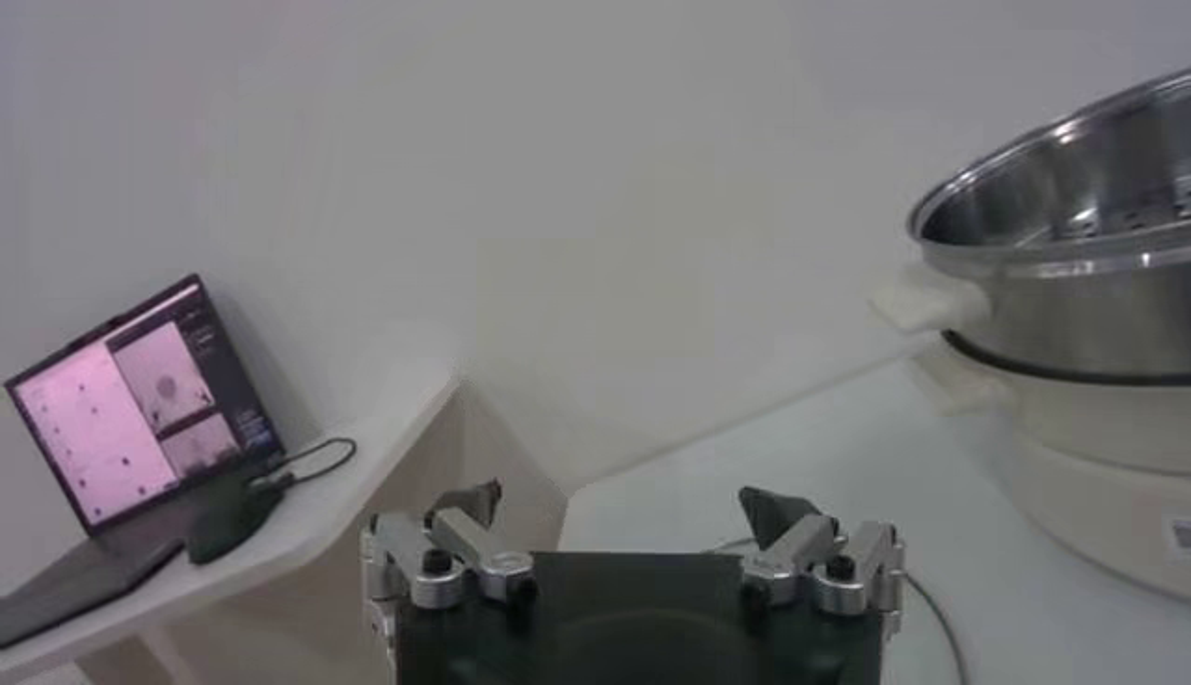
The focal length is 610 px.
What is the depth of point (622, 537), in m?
0.65
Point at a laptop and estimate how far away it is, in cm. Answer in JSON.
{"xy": [138, 402], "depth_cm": 80.1}
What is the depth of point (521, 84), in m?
0.66
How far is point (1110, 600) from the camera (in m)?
0.35
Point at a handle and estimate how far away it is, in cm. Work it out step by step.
Location: (927, 300)
Edges: (870, 303), (981, 290)
Size in pixels = √((981 − 870)² + (303 − 290)²) = 112 px
True size ≈ 6.3 cm
Depth = focal length × true size / size in pixels = 610 × 6.3 / 112 = 34.3 cm
